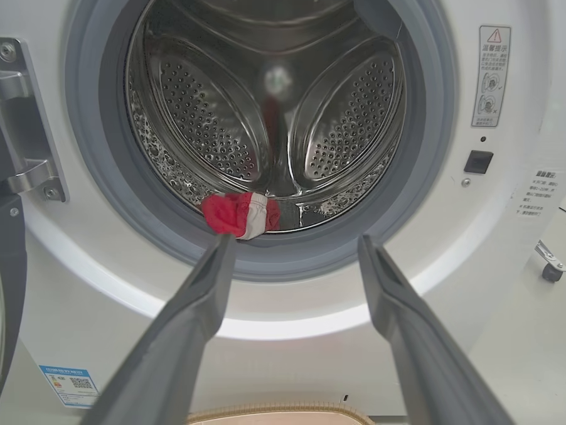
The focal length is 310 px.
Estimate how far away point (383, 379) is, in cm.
41.0
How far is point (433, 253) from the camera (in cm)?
32.6
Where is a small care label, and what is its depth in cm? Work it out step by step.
Position in the image: (496, 34)
Opposite edges: (487, 126), (495, 26)
Apparent span = √((495 − 487)² + (126 − 26)²) = 100 px
True span ≈ 7.9 cm
Depth = focal length × true span ÷ apparent span = 310 × 7.9 ÷ 100 = 24.5 cm
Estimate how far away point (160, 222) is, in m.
0.302
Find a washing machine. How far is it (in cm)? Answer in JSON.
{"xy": [381, 97], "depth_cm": 52.8}
